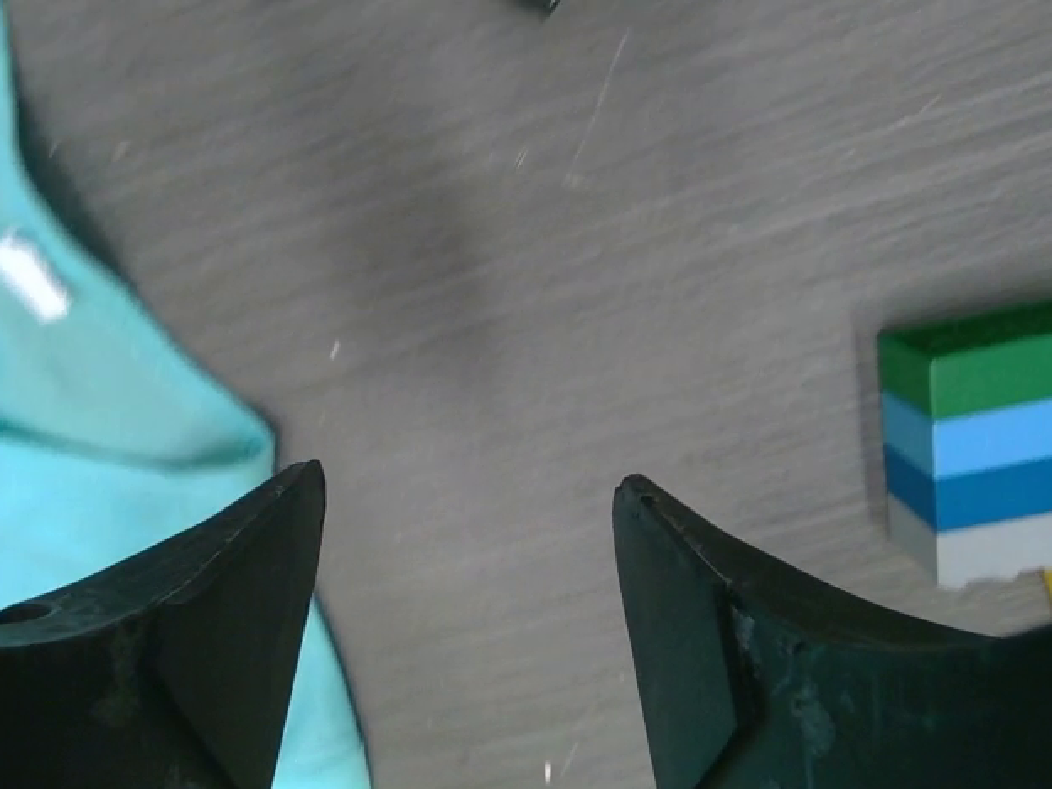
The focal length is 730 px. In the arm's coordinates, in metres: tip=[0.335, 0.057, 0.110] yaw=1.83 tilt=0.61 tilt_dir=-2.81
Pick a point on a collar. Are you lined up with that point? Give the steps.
Collar: at (39, 363)
Where the gripper would land if lowered straight down: (487, 374)
Gap right in the picture ≈ -0.151 m
Gap up in the picture ≈ 0.004 m
Picture right, in the arm's axes = (cos(yaw), sin(yaw)) = (cos(1.83), sin(1.83)) = (-0.256, 0.967)
Picture up, in the arm's axes = (-sin(yaw), cos(yaw)) = (-0.967, -0.256)
Move = gap right · picture right + gap up · picture up = -0.151 · (-0.256, 0.967) + 0.004 · (-0.967, -0.256) = (0.035, -0.147) m
New position = tip + move = (0.335, 0.057) + (0.035, -0.147) = (0.370, -0.090) m
Length of the move = √(0.035² + (-0.147)²) = 0.151 m
Lined up (within 0.02 m)? 0.151 ≥ 0.02, so no
